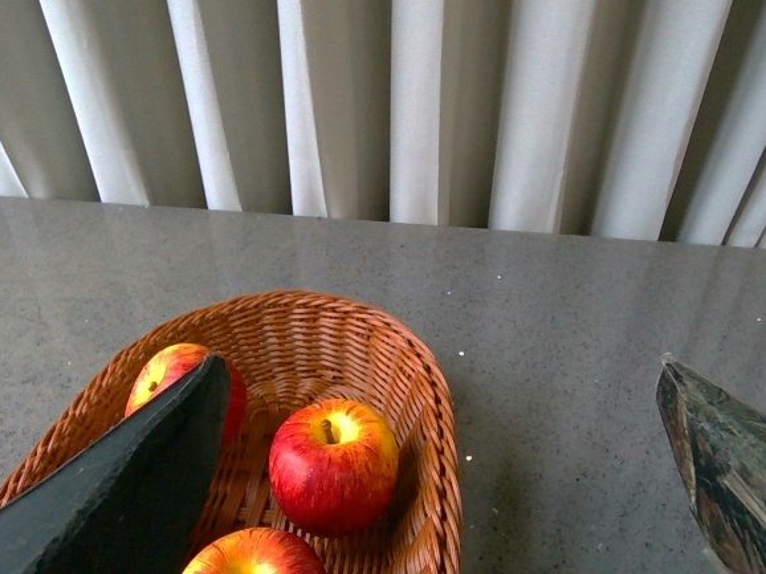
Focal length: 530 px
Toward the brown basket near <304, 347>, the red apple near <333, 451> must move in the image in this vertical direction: up.
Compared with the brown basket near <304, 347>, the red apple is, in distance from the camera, closer.
